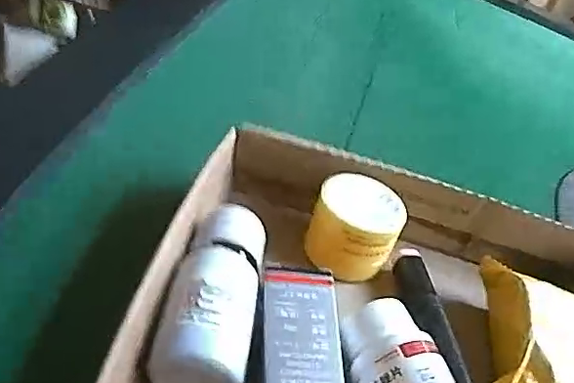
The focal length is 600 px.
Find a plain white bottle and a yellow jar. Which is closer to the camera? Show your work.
Plain white bottle: at (210, 303), depth ≈ 20.3 cm
Yellow jar: at (356, 227), depth ≈ 25.5 cm
Depths: 20.3 < 25.5
Closer: plain white bottle
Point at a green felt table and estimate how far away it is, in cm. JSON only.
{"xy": [488, 83], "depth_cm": 48.3}
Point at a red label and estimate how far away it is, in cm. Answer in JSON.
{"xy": [418, 350], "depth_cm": 21.1}
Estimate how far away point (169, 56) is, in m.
0.374
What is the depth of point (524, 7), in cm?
66.4
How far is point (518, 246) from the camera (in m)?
0.301
